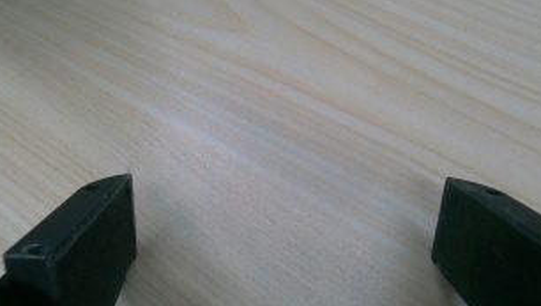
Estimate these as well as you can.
The camera is separated from the surface at (274, 181) by 4.5in.
Between the surface at (356, 255) and the surface at (112, 273), the greater distance from the camera belongs to the surface at (356, 255).
Of the surface at (15, 133) and the surface at (504, 198), nearest the camera position is the surface at (504, 198).
The range from the camera to the surface at (108, 260) is 2.8in.
distance from the surface at (181, 213) to the surface at (274, 181) is roughly 1.1in
Between the surface at (504, 198) and the surface at (112, 273), the distance is 3.1in.
From the viewpoint of this photo, the surface at (181, 213) is 4.2in away.
